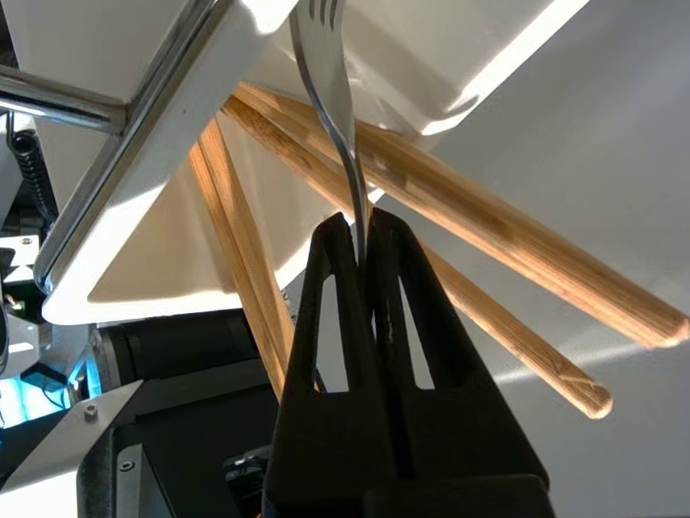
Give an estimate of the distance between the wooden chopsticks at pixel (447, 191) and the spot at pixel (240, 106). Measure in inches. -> 3.1 in.
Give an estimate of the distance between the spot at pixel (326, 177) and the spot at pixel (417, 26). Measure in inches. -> 1.9 in.
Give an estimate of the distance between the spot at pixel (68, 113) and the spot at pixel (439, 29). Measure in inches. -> 3.5 in.
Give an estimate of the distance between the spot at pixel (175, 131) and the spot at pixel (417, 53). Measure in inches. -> 2.7 in.
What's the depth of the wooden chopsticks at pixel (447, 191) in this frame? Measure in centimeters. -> 13.1 cm.
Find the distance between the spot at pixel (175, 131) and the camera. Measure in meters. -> 0.104 m.
